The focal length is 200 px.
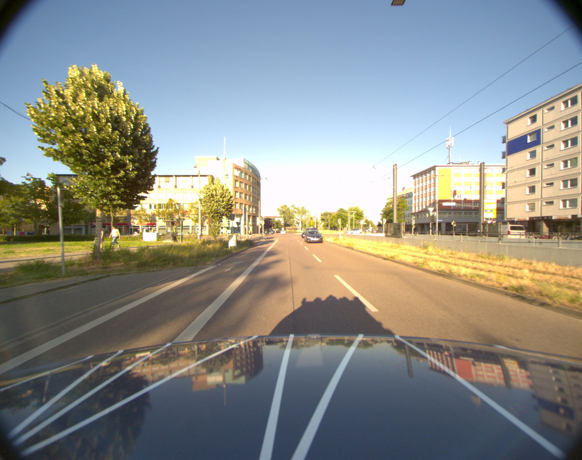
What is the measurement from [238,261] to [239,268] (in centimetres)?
249

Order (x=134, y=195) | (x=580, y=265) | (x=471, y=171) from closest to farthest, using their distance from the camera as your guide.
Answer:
(x=580, y=265) < (x=134, y=195) < (x=471, y=171)

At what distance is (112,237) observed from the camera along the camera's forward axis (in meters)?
15.2

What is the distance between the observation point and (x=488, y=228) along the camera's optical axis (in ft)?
58.3

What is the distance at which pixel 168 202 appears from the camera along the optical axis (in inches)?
2478

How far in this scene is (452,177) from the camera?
6655cm

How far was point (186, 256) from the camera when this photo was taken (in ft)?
35.3

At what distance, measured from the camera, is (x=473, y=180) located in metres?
66.7

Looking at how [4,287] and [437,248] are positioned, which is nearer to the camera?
[4,287]

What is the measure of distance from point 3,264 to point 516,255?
71.9 ft

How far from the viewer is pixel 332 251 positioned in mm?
14827

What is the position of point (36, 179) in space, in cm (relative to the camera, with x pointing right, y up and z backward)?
(-4280, 878, -3414)

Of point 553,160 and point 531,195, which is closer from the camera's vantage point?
point 553,160

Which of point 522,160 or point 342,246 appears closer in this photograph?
point 342,246

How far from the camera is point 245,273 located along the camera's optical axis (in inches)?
318

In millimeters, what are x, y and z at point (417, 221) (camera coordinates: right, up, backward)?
(46921, 4076, -76509)

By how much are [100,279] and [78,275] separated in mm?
1148

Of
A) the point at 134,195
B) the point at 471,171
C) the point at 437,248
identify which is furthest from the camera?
the point at 471,171

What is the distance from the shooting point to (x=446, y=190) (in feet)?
219

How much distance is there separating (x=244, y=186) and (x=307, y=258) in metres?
61.5

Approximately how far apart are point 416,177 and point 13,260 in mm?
94235

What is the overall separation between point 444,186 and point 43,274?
84.7 meters

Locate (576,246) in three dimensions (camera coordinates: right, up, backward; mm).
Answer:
(17061, -882, -12273)
